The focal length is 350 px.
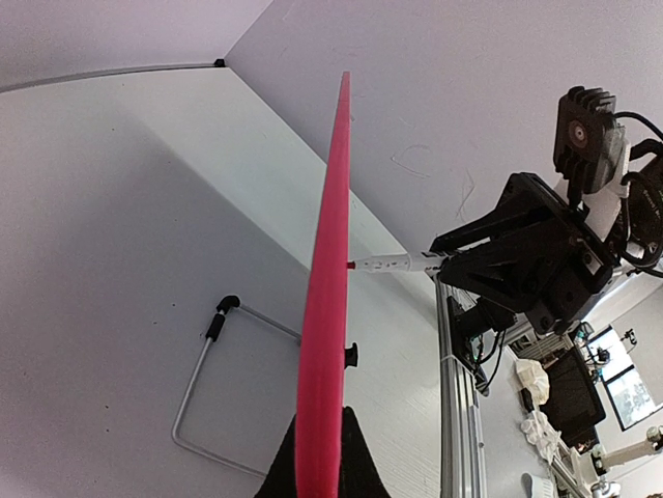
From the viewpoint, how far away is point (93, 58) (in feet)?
1.234

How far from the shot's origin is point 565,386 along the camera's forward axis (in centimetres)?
151.7

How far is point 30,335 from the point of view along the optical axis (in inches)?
6.92

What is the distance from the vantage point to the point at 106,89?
0.371 m

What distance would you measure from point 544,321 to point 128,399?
0.288 meters

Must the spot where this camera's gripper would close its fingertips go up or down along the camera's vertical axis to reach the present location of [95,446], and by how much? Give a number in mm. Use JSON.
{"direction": "down", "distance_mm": 78}

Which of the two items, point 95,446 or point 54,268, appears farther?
point 54,268

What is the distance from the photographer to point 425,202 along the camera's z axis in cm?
76.9

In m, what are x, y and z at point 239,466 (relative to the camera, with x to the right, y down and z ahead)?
(-0.063, 0.173, 0.232)

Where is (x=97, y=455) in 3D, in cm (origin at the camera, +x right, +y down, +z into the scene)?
(-14.3, 13.6, 16.5)

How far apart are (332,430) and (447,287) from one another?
31.80 inches

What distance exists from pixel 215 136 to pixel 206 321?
30.8cm

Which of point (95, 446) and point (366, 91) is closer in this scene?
point (95, 446)

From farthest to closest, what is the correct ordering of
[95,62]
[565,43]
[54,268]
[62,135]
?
1. [565,43]
2. [95,62]
3. [62,135]
4. [54,268]

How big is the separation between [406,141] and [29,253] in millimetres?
697

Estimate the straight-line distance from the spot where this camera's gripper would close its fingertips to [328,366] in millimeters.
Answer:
53

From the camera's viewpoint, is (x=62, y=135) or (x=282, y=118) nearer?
(x=62, y=135)

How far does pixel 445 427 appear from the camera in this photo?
18.57 inches

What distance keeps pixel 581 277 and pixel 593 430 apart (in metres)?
1.893

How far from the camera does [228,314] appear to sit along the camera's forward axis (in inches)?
12.68

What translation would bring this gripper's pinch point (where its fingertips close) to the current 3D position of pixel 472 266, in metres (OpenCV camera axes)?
(0.085, -0.040, 0.092)

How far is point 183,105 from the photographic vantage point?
1.592 feet

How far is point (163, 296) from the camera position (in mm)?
281

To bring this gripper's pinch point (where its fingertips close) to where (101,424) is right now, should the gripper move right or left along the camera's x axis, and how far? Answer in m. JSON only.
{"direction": "left", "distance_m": 0.145}

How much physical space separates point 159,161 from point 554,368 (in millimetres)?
2133

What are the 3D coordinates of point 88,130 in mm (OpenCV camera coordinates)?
(-255, -123, 314)

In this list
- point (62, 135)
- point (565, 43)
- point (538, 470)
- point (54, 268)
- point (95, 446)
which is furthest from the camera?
point (538, 470)
